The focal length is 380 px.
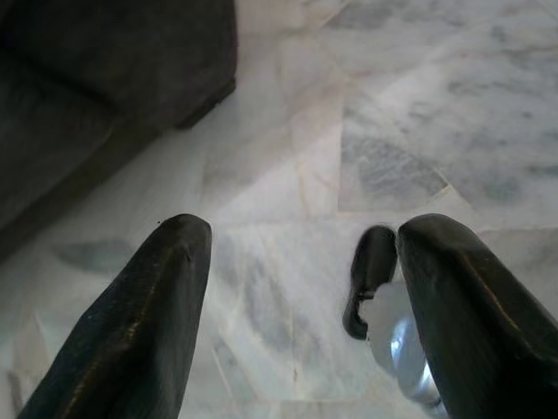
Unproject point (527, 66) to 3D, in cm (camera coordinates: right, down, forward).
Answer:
(41.6, -23.9, 61.3)

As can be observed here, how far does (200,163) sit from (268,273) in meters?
0.238

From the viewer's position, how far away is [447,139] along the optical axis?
24.51 inches

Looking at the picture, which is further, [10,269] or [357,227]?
[10,269]

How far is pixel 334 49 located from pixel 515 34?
0.995 ft

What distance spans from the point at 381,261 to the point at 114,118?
440 millimetres

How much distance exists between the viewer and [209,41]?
1.440ft

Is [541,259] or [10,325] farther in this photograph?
[10,325]

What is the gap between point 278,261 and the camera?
647mm

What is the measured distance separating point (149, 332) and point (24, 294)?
96.0 cm

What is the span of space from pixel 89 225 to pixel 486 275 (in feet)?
2.848

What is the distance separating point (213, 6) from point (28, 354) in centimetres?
80.4

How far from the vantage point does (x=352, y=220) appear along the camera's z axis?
636 mm

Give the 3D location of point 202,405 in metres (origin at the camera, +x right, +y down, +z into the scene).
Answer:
(-0.135, 0.346, 0.651)

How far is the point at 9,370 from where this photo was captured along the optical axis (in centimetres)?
77.9

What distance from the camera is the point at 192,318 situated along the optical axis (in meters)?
0.084

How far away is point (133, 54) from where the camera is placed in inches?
14.26

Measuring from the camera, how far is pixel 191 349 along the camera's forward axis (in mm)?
84

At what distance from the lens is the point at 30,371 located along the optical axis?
0.772 m

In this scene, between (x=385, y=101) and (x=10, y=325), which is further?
(x=10, y=325)

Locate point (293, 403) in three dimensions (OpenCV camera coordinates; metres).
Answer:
(0.024, 0.333, 0.631)
